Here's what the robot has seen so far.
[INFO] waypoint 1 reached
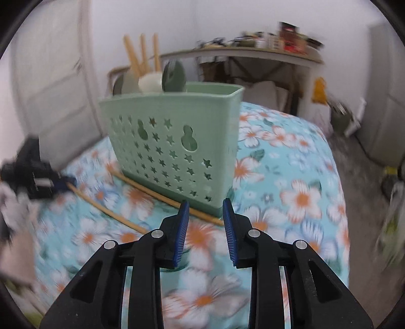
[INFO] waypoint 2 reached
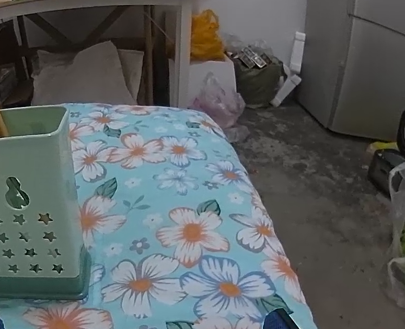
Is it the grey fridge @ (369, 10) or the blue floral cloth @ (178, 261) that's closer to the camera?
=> The blue floral cloth
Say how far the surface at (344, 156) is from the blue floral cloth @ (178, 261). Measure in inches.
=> About 63.5 inches
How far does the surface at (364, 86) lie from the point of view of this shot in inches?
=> About 66.8 inches
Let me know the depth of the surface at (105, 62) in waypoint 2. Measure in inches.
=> About 55.3 inches
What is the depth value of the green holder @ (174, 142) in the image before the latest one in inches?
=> About 5.4 inches
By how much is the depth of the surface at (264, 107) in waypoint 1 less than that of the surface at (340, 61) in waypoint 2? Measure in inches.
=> 51.0 inches
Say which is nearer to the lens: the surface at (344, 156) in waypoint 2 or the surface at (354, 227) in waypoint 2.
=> The surface at (354, 227) in waypoint 2
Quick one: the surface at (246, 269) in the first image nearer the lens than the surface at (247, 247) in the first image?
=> No
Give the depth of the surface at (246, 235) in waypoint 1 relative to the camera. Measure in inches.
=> About 2.9 inches
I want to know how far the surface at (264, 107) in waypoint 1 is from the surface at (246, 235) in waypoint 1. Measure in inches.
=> About 15.6 inches
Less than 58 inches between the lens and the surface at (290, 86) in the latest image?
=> No
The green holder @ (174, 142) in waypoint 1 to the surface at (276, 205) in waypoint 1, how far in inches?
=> About 5.7 inches
